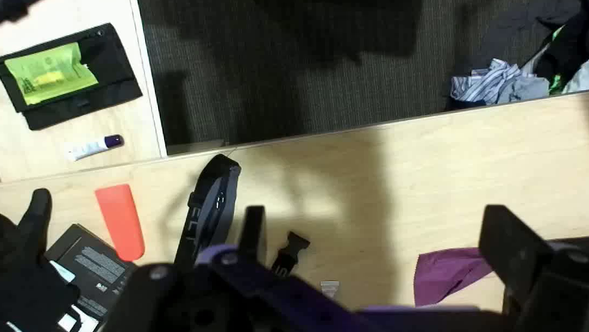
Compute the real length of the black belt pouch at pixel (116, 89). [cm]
16.5 cm
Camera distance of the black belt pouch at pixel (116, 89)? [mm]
575 mm
